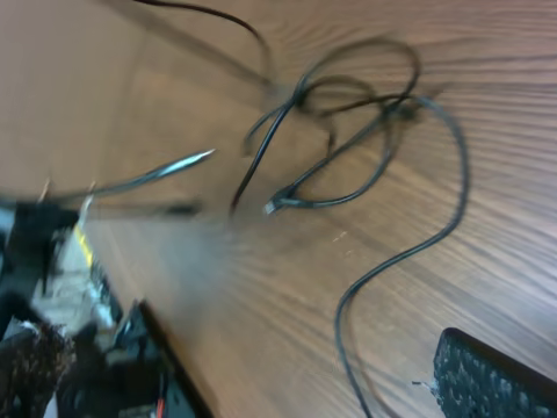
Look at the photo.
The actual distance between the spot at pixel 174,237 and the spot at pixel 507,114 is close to 47.7 cm.
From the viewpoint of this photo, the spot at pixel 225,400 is 45.7 cm away.
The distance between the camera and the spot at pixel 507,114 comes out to 30.1 cm.
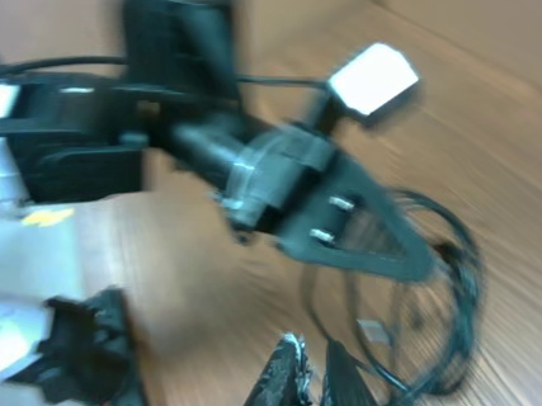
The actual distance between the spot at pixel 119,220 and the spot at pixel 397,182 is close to 49.1 cm.
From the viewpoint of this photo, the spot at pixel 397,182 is 61.2 cm away.
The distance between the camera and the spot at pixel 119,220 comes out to 77.1 cm.
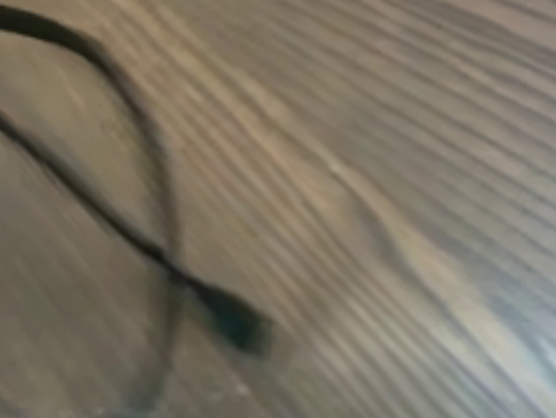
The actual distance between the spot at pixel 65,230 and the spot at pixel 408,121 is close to 14.8 cm.
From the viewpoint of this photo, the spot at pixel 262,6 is 36.5 cm away.
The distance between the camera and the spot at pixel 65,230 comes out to 36.8 cm.
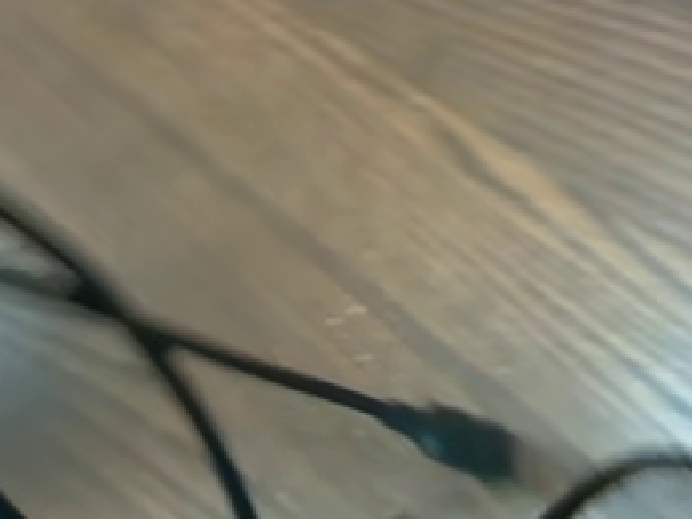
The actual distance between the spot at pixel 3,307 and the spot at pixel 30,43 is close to 14.8 cm.
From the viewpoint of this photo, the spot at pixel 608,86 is 32.6 cm away.
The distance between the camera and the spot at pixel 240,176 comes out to 38.9 cm.
